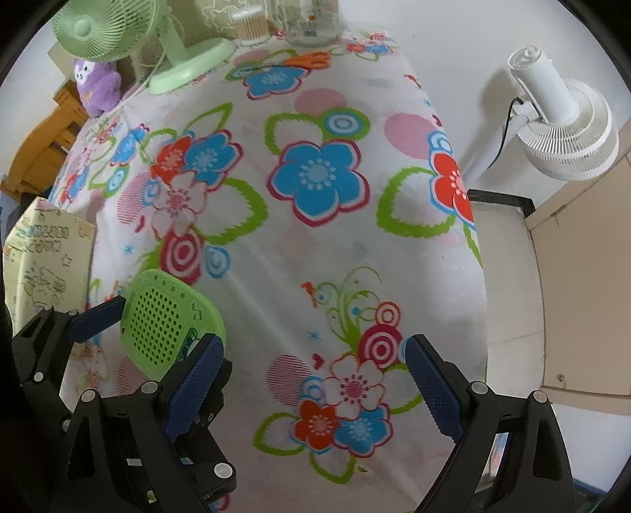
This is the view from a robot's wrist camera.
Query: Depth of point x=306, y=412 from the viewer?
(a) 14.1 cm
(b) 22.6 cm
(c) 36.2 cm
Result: (a)
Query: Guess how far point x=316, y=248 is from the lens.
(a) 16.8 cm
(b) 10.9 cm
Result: (a)
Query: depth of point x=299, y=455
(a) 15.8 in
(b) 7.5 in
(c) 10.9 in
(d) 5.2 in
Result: (d)
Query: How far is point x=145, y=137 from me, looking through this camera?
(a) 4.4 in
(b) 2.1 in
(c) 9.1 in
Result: (c)
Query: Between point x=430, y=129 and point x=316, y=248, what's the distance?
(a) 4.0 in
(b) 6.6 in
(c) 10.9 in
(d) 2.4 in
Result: (b)
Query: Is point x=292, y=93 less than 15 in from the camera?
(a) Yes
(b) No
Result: (a)
